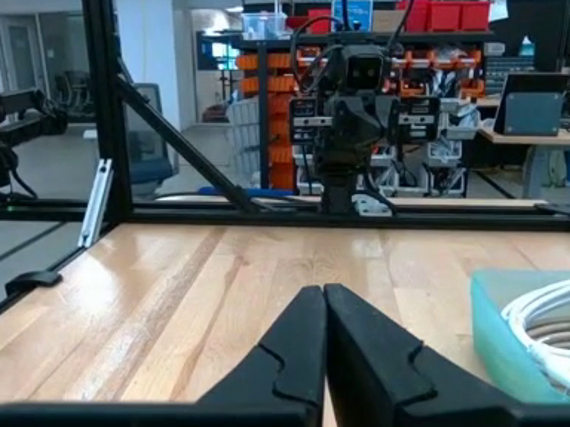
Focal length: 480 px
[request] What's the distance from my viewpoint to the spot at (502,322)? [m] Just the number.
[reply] 0.354
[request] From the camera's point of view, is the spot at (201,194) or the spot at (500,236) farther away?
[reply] spot at (201,194)
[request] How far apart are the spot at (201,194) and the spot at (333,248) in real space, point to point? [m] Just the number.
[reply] 0.322
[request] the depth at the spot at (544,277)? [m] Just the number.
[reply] 0.429
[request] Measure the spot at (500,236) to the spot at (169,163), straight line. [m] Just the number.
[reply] 3.125
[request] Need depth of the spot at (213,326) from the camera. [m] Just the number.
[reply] 0.475
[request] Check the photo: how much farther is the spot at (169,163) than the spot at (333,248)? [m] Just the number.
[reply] 2.905
